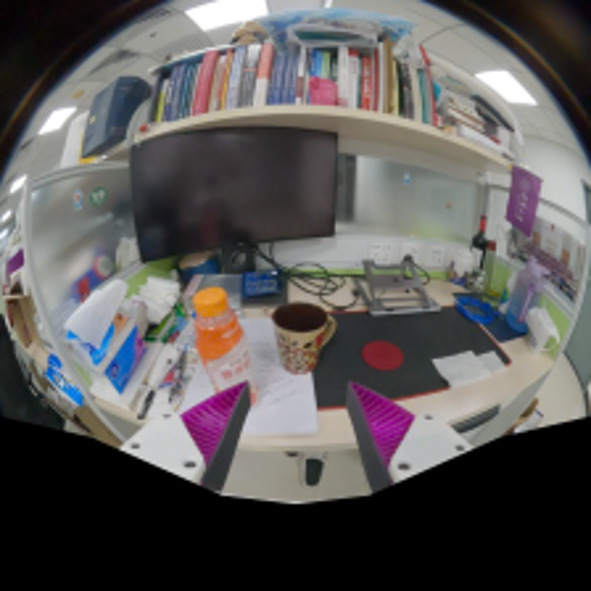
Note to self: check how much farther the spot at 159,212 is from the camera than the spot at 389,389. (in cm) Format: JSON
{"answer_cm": 10.8}
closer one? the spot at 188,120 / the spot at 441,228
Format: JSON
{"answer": "spot at 188,120"}
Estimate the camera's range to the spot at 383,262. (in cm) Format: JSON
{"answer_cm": 75.7}
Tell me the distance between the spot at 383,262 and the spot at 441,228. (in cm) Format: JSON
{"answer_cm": 29.0}
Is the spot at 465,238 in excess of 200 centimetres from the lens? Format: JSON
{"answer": false}
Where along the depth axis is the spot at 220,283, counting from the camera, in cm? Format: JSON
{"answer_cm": 62.8}
